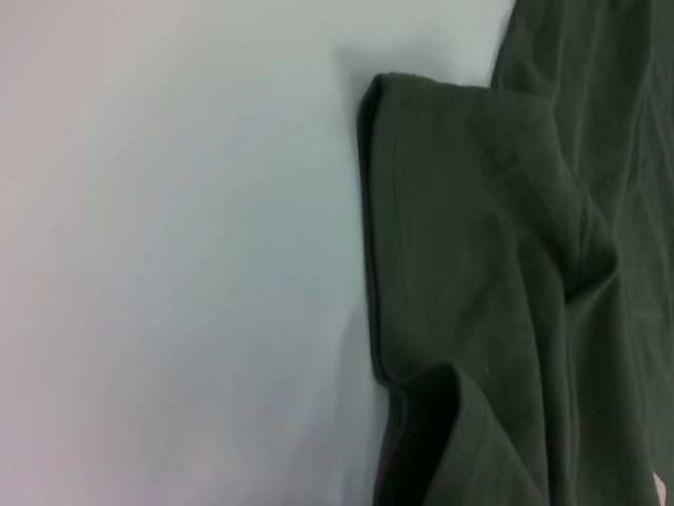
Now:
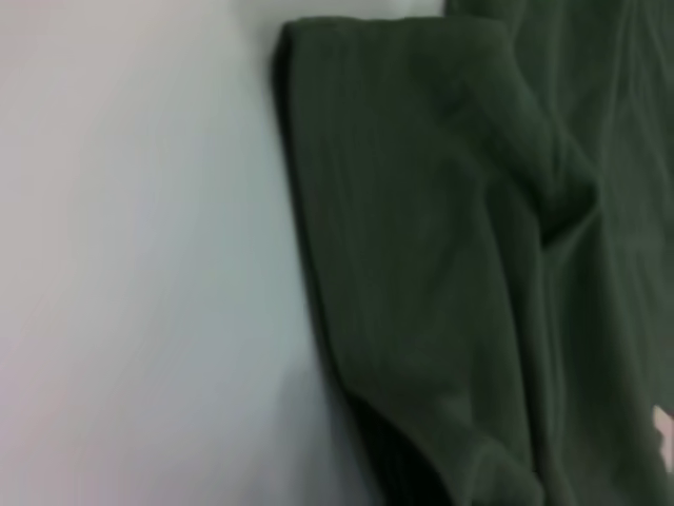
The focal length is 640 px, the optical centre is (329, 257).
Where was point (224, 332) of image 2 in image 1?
[303, 336]
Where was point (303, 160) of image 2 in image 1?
[377, 196]
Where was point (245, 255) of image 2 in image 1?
[325, 271]
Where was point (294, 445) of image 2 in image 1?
[348, 450]
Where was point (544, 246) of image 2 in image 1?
[567, 301]
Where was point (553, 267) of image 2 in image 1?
[572, 322]
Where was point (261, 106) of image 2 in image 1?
[348, 145]
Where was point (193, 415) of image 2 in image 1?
[272, 406]
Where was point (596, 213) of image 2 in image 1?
[615, 277]
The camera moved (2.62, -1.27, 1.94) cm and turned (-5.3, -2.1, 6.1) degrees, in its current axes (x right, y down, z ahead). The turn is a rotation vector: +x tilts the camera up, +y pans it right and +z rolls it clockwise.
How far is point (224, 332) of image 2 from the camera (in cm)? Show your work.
Same point in image 1: (303, 336)
Lens distortion: small
Corrected for the turn = (303, 336) rotated by (5.3, 2.1, -6.1) degrees = (332, 278)
Shift in x = 332 - 224 = 108 px
Pixels from centre = 332 - 329 = 3 px
Depth = (focal length * move right - pixels from centre * move ahead) / shift = (640 * 2.62 - 3 * 1.94) / 108 = (1676.8 - 5.82) / 108 = 1670.98 / 108 = 15.5 cm
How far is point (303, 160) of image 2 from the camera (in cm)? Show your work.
Same point in image 1: (377, 196)
Lens distortion: small
Corrected for the turn = (377, 196) rotated by (5.3, 2.1, -6.1) degrees = (391, 129)
Shift in x = 391 - 303 = 88 px
Pixels from centre = 391 - 329 = 62 px
Depth = (focal length * move right - pixels from centre * move ahead) / shift = (640 * 2.62 - 62 * 1.94) / 88 = (1676.8 - 120.28) / 88 = 1556.52 / 88 = 17.7 cm
